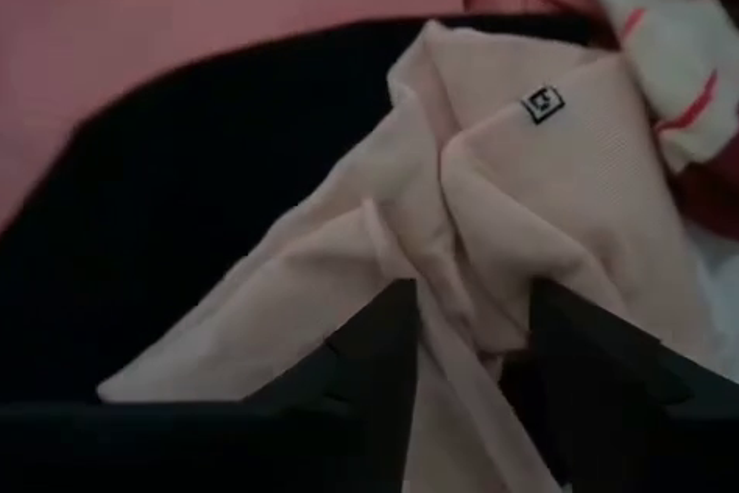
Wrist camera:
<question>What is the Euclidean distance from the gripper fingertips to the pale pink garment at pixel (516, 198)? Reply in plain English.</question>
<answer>Measured from the fingertips, the pale pink garment at pixel (516, 198) is 2.7 cm away.</answer>
